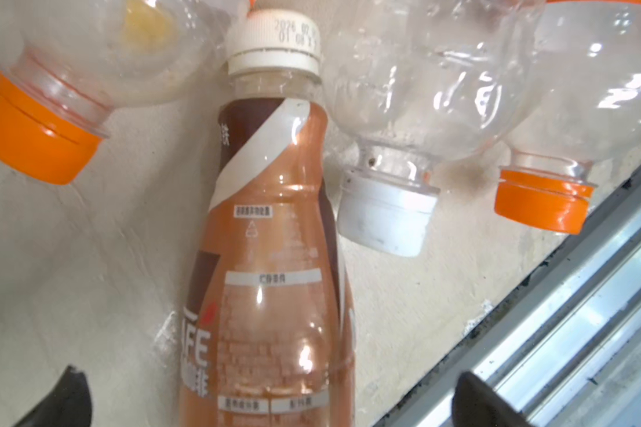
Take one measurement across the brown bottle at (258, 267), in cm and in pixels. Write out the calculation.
True span ≈ 4.6 cm
Edges: (194, 267), (343, 269)
Span in the image = √((343 - 194)² + (269 - 267)²) = 149 px
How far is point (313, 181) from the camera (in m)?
0.124
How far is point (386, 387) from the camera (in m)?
0.183
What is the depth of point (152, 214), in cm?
14.8
